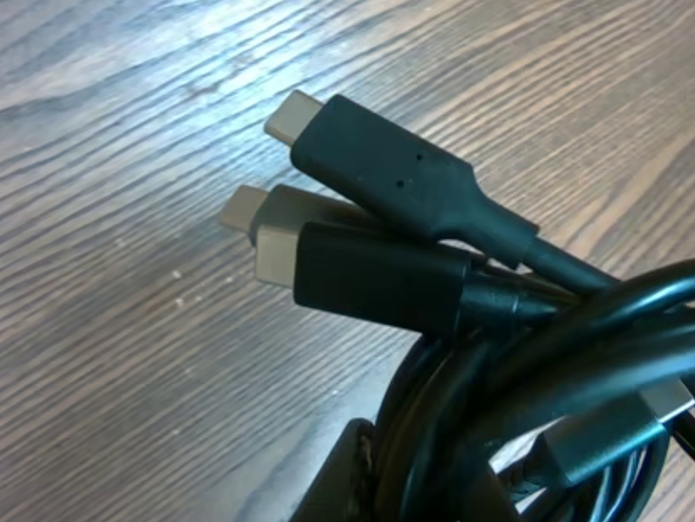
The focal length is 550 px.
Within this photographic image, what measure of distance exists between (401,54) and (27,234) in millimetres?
157

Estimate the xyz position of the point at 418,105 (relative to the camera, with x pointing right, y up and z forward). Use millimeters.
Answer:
(31, 67, 232)

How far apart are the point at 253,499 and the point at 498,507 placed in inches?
7.57

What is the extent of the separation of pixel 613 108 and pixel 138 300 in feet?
0.747

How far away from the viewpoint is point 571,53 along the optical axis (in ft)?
0.802

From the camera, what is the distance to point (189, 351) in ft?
0.731

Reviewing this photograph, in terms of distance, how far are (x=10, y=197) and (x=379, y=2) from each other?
0.156 m

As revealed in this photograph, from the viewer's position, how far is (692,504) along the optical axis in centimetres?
28.3

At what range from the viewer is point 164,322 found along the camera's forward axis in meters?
0.220

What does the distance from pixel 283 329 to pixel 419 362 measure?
5.72 inches

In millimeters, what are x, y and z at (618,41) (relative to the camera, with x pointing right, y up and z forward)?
(131, 107, 249)

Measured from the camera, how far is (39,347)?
0.212 meters

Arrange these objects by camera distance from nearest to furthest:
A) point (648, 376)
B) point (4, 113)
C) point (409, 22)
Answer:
point (648, 376) → point (4, 113) → point (409, 22)

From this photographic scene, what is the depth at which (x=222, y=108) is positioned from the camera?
0.217 metres

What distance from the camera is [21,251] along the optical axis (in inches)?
8.22

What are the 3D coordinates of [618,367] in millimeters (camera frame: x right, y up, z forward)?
(36, -14, 68)

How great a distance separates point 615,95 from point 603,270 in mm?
86

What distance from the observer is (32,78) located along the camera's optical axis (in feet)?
0.672

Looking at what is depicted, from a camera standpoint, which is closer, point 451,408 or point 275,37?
point 451,408

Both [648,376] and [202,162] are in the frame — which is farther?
[202,162]

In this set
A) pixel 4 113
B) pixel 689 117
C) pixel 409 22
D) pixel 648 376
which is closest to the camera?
pixel 648 376

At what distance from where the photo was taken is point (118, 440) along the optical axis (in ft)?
0.724
